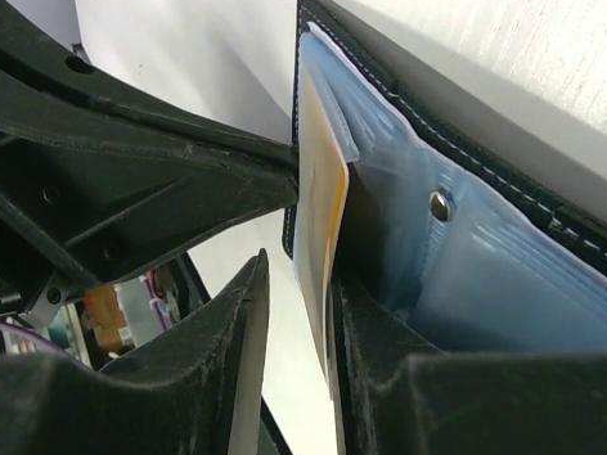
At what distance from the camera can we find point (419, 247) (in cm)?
12.0

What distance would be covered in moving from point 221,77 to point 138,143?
0.082 metres

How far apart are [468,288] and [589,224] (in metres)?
0.032

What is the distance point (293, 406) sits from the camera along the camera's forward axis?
26.3cm

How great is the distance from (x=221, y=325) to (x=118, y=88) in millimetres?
105

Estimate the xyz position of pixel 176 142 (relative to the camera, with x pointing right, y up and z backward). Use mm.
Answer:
(-39, 27, -157)

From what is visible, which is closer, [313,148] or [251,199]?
[313,148]

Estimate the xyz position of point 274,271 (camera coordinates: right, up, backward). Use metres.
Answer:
(-0.013, -0.020, -0.233)

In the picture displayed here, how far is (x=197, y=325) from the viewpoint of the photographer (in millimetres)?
93

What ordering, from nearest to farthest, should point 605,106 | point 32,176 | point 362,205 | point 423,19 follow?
1. point 605,106
2. point 423,19
3. point 362,205
4. point 32,176

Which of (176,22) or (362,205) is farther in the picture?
(176,22)

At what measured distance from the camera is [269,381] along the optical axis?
28.7 cm

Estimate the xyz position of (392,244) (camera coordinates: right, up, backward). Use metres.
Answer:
(0.023, -0.004, -0.130)

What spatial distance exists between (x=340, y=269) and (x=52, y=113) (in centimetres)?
9.5

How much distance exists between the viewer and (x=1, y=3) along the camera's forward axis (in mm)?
157

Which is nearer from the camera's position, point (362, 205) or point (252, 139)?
point (362, 205)

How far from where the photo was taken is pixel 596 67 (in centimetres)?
8.0

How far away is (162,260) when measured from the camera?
18.3 cm

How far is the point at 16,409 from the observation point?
0.034 meters

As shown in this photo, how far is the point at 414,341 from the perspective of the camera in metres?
0.085

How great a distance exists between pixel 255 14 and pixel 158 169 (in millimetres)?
67

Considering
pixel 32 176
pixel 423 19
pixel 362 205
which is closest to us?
pixel 423 19
